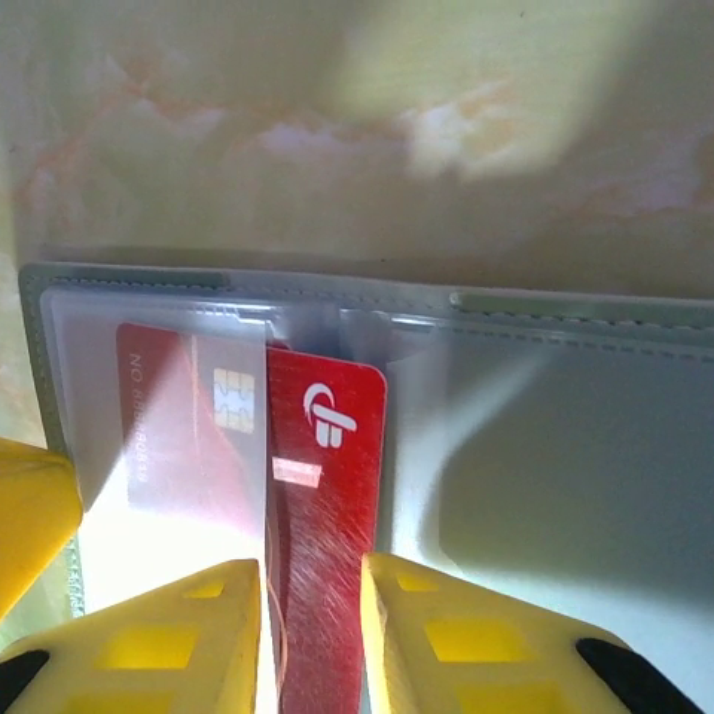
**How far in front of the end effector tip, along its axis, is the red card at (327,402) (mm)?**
14 mm

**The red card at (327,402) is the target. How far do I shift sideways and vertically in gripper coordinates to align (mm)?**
right by 3 mm, up by 26 mm

